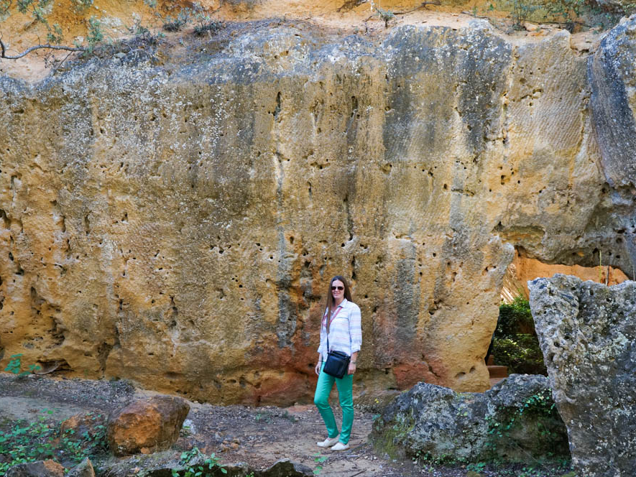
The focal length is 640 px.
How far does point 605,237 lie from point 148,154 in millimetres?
4644

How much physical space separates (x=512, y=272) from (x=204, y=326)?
23.2 ft

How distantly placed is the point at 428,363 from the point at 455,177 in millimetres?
1896

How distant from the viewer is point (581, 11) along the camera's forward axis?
6.91 meters

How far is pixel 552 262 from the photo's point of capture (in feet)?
21.9

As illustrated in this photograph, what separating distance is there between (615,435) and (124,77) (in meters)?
5.32

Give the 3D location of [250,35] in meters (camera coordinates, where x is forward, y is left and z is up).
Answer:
(6.58, 0.69, 2.07)

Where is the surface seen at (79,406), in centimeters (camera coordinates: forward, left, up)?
(596, 221, -156)

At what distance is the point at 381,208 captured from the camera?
21.1ft

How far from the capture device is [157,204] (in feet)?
21.0

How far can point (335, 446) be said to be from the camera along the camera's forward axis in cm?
520

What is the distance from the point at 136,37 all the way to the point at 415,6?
3079mm

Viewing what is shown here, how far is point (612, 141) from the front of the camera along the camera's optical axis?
6137 mm

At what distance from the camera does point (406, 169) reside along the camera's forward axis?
253 inches

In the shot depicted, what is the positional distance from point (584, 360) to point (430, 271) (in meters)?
2.64

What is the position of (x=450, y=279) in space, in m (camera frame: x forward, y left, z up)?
(6.46, -1.32, -0.41)

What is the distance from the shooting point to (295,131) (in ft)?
21.1

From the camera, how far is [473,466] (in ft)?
15.1
